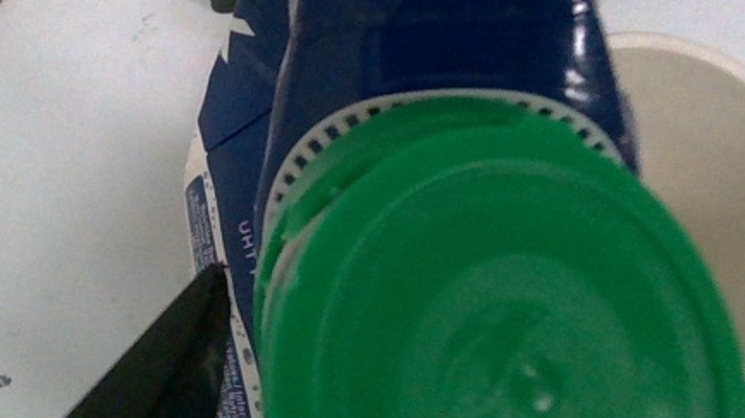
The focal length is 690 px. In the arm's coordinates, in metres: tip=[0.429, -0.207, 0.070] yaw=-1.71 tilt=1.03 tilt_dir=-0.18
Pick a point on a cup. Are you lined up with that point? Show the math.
Cup: pixel (732, 157)
Where the gripper would land if it went straight down: (385, 270)
Offset right in the image ~ 0.122 m
Offset up in the image ~ 0.061 m
Image right, in the arm's axes = (cos(yaw), sin(yaw)) = (cos(-1.71), sin(-1.71)) = (-0.139, -0.990)
Image up, in the arm's axes = (-sin(yaw), cos(yaw)) = (0.990, -0.139)
Move = offset right * image right + offset up * image up = 0.122 * (-0.139, -0.990) + 0.061 * (0.990, -0.139) = (0.043, -0.129) m
Goal = tip + move = (0.429, -0.207) + (0.043, -0.129) = (0.472, -0.336) m
Length of the move = sqrt(0.043**2 + (-0.129)**2) = 0.136 m
Lined up (within 0.02 m)? 0.136 >= 0.02, so no
